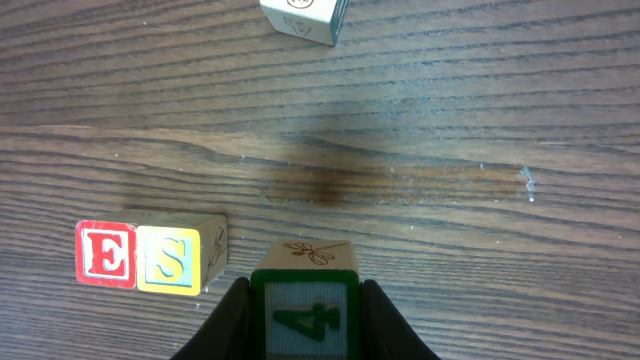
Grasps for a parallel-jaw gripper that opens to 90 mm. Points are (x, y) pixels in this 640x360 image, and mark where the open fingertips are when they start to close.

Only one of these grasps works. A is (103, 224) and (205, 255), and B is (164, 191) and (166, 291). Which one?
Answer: B

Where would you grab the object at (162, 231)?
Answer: [[119, 184], [212, 301]]

